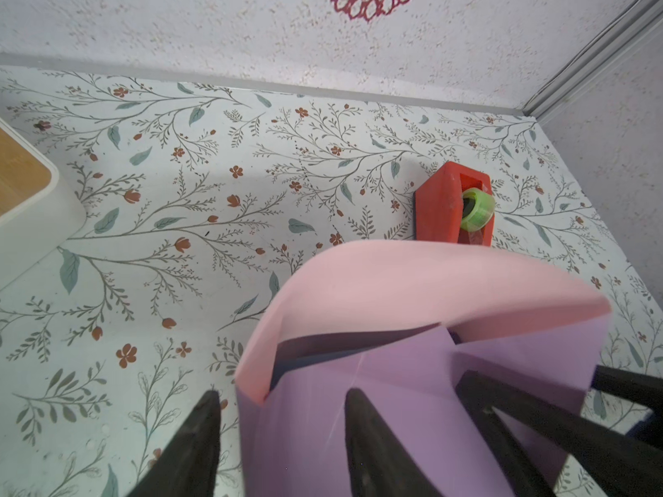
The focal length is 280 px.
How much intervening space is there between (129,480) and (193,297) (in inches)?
5.13

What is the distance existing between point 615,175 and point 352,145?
19.72 inches

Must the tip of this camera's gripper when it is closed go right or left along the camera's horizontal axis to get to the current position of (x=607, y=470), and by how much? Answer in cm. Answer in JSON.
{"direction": "right", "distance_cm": 10.5}

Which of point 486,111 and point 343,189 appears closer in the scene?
point 343,189

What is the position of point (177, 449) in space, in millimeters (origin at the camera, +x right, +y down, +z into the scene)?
(-38, 46, 64)

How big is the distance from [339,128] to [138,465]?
1.333ft

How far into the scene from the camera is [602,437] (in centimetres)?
11.4

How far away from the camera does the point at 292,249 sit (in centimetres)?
30.0

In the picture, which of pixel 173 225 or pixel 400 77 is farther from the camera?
pixel 400 77

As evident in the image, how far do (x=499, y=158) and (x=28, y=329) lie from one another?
2.117 ft

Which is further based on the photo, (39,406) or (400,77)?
(400,77)

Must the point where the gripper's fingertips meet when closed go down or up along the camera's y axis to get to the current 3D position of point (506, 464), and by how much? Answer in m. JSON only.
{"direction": "down", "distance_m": 0.037}

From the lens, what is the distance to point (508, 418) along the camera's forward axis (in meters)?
0.14

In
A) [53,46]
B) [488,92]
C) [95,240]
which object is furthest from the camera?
[488,92]

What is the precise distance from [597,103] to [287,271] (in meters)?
0.66

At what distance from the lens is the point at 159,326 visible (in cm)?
22.5

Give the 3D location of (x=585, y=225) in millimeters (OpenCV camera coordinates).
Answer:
(400, -35, 517)

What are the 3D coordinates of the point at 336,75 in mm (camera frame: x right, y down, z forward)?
(4, -262, 455)

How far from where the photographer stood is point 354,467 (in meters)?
0.09

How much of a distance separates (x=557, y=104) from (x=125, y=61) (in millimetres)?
764

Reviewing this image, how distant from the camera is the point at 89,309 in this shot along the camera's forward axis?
0.21 m

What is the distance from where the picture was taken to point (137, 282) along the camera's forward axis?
0.760ft

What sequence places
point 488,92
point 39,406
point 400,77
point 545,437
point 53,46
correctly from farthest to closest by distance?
point 488,92 → point 400,77 → point 53,46 → point 39,406 → point 545,437

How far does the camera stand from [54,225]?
7.99 inches

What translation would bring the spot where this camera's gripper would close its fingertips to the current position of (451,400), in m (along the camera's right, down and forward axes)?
(0.072, 0.021, 0.055)

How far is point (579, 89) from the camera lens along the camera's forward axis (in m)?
0.59

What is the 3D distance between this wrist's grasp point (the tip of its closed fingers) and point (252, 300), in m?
0.18
